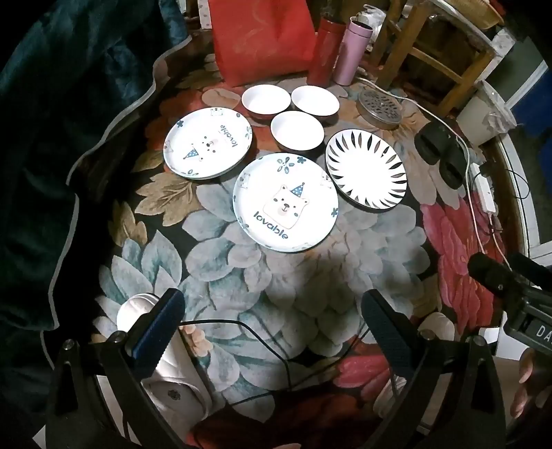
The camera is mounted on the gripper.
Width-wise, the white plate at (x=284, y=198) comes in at 0.186 m.
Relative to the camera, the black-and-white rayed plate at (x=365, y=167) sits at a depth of 0.431 m.
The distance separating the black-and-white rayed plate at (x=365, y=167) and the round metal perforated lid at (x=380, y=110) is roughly 0.200 m.
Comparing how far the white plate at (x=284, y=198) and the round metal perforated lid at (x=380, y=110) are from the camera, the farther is the round metal perforated lid.
